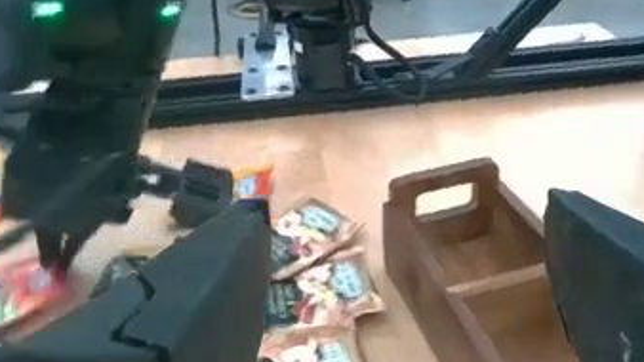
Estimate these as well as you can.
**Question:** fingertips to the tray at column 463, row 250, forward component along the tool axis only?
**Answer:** It's 23.7 cm.

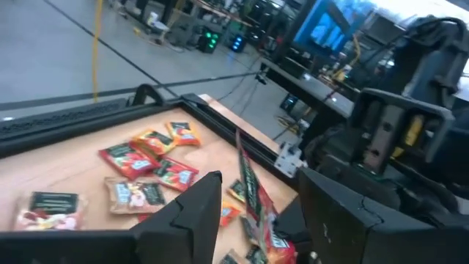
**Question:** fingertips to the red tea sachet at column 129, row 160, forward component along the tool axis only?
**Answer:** It's 23.6 cm.

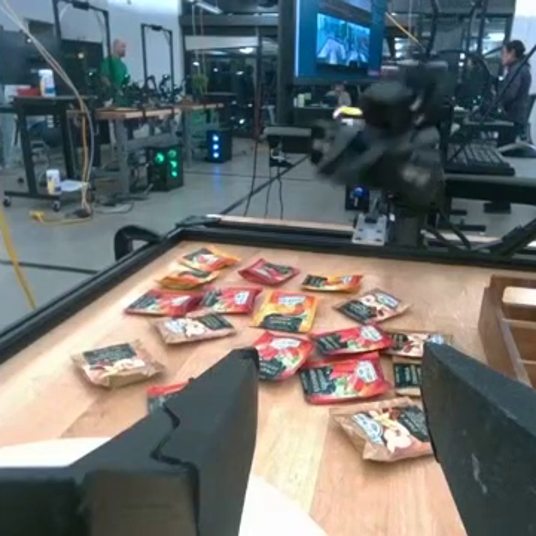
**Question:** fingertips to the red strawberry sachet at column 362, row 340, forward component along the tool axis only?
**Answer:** It's 33.0 cm.

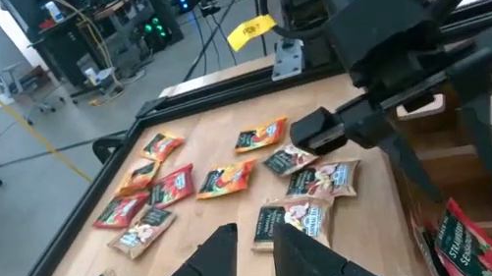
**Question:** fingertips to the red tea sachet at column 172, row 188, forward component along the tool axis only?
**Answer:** It's 31.5 cm.

